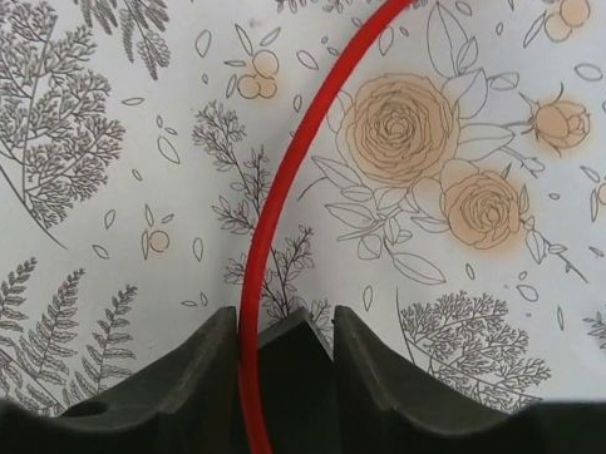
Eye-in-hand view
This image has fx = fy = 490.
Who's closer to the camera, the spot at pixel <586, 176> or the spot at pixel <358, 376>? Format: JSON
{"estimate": "spot at pixel <358, 376>"}
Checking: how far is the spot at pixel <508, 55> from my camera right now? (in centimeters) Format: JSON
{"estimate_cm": 17.4}
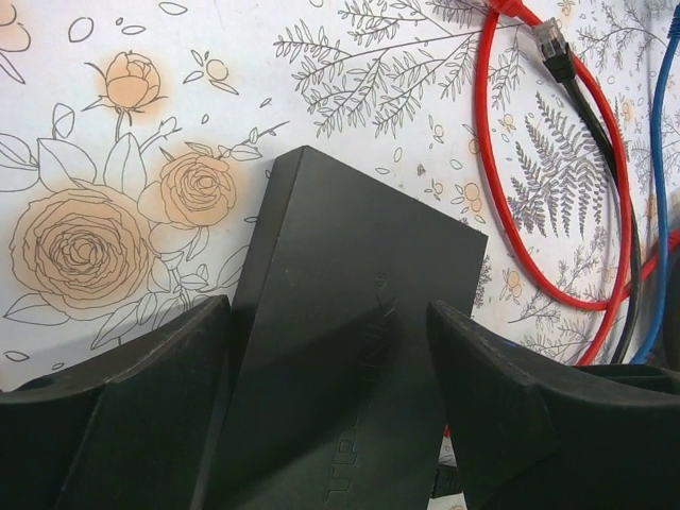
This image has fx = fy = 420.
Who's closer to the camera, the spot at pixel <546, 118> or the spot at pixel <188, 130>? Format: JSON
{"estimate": "spot at pixel <188, 130>"}
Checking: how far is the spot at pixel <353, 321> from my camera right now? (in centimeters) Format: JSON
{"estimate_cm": 15.0}
